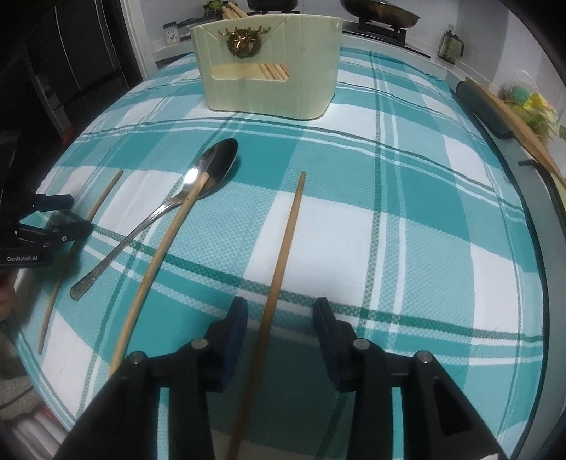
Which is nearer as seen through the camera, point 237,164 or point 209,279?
point 209,279

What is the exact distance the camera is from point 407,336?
0.359 feet

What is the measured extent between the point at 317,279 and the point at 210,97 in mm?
249

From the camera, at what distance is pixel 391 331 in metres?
0.112

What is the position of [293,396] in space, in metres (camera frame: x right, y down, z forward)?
(0.008, 0.084, 0.099)

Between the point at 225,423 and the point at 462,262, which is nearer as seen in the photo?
the point at 225,423

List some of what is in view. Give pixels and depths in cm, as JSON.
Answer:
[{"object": "holder", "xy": [269, 67], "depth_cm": 16.4}, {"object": "spoon", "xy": [160, 210], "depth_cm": 15.9}]

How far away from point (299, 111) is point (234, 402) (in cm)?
25.9

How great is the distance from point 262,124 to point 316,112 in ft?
0.204

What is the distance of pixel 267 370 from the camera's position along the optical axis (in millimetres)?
107

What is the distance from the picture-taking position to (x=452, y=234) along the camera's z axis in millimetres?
140

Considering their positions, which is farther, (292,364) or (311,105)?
(311,105)

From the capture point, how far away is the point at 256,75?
0.573ft

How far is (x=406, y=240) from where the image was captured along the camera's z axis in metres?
0.140

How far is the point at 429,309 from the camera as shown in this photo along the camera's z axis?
0.115 m

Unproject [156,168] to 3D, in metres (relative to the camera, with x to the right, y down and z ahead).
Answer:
(-0.126, -0.078, 0.187)

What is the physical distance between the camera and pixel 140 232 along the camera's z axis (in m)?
0.150

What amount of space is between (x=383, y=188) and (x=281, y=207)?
0.088m
